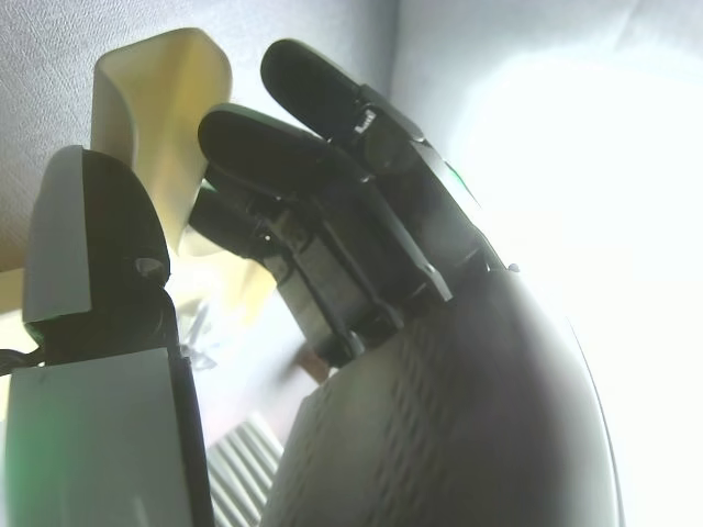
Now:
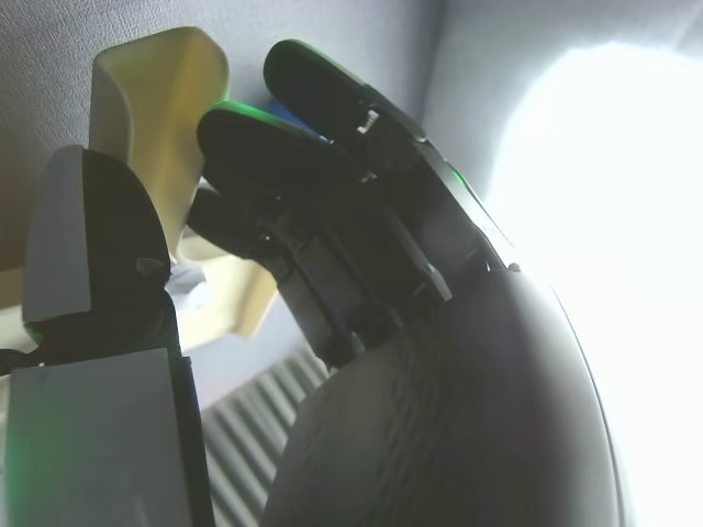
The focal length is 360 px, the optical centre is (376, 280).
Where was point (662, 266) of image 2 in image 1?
[625, 266]
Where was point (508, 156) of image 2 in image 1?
[469, 167]
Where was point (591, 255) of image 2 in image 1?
[557, 258]
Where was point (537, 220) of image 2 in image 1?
[503, 227]
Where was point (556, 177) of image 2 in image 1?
[515, 185]
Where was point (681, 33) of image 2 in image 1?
[612, 44]
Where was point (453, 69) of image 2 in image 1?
[409, 87]
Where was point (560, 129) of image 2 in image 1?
[514, 139]
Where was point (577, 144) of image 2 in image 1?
[530, 153]
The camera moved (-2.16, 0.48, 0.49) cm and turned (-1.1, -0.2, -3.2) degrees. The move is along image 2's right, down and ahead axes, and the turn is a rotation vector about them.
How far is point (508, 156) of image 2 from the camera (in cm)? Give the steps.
Match in image 1: (469, 167)
Lens distortion: small
Corrected for the turn = (469, 167) rotated by (1.1, 0.2, 3.2) degrees = (477, 165)
Parallax in x = 477 − 508 = -31 px
Pixels from centre = 477 − 376 = 101 px
Depth = (focal length × move right − pixels from centre × move ahead) / parallax = (360 × (-2.16) − 101 × 0.49) / (-31) = (-777.6 − 49.49) / (-31) = -827.09 / (-31) = 26.7 cm
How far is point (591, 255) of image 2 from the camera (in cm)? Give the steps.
Match in image 1: (557, 258)
Lens distortion: small
Corrected for the turn = (557, 258) rotated by (1.1, 0.2, 3.2) degrees = (560, 261)
Parallax in x = 560 − 591 = -31 px
Pixels from centre = 560 − 376 = 184 px
Depth = (focal length × move right − pixels from centre × move ahead) / parallax = (360 × (-2.16) − 184 × 0.49) / (-31) = (-777.6 − 90.16) / (-31) = -867.76 / (-31) = 28.0 cm
